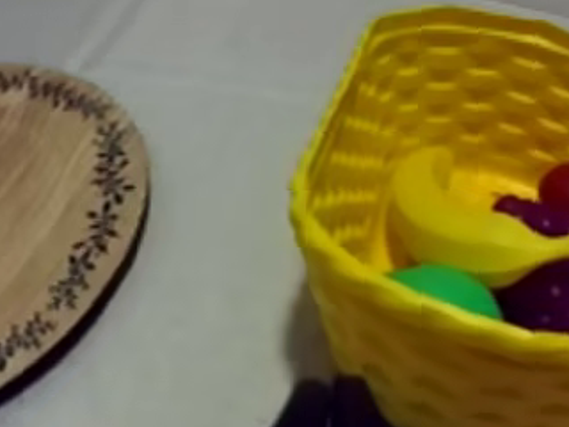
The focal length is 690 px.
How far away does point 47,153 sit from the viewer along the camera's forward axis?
15.86 inches

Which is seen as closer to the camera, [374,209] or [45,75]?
[374,209]

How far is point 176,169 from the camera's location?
0.405 m

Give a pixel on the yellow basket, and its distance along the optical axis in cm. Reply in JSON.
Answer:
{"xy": [523, 372], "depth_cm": 20.9}

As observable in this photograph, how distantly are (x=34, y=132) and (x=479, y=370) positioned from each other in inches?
12.56

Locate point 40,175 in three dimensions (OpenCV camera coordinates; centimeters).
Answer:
(-14.5, -2.3, 39.2)

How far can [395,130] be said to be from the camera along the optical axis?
14.61 inches

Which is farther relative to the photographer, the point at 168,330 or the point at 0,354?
the point at 168,330

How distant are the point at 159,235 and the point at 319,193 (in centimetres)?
13.5

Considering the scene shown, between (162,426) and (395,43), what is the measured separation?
217 mm

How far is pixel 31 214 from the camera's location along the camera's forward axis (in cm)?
36.8

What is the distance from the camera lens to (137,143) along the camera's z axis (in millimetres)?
399

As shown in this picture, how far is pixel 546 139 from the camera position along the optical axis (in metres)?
0.382

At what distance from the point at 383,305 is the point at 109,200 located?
0.662ft

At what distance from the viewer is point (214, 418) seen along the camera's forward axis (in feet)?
0.946

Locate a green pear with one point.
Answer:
(448, 289)

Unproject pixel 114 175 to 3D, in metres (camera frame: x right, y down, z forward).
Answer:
(-0.096, -0.022, 0.382)

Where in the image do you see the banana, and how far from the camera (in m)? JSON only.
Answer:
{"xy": [459, 226], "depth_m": 0.299}

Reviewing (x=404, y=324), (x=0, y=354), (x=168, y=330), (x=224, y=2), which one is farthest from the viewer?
(x=224, y=2)

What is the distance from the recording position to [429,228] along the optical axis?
1.005ft
